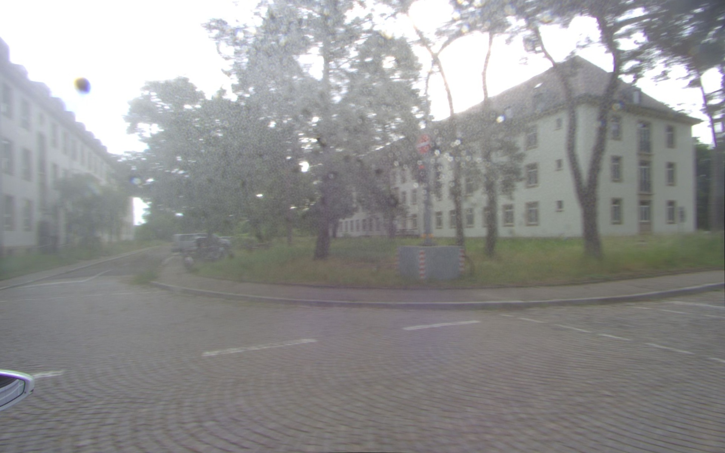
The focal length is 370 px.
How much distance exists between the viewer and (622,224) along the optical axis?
32.3 m

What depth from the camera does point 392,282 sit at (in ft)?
33.5

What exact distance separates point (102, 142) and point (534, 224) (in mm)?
55282

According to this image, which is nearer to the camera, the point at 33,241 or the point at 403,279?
the point at 403,279

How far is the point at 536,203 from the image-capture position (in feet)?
114

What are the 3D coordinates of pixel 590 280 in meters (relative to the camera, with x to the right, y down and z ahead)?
(6.46, 1.29, 10.55)

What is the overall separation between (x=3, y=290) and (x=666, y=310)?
57.8 feet

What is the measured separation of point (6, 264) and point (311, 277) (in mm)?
15899

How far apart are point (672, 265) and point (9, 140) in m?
36.0

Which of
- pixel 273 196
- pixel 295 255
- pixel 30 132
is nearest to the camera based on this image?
pixel 295 255

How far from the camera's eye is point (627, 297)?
8.58 meters

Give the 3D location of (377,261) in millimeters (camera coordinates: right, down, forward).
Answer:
(687, 1221, 17041)

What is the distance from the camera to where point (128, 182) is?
24600mm

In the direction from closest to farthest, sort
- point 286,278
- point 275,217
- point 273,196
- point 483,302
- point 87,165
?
point 483,302 → point 286,278 → point 87,165 → point 275,217 → point 273,196

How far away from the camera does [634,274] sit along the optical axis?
1150 centimetres

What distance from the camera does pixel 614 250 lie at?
12655mm

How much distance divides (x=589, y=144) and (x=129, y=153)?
1378 inches

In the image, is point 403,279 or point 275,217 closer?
point 403,279

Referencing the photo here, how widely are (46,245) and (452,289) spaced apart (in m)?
30.7

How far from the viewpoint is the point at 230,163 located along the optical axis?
1194 centimetres

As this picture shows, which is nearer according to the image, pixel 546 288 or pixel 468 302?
pixel 468 302

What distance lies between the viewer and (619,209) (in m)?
32.6

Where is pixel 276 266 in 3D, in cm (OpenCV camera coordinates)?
(-339, 125, 1446)
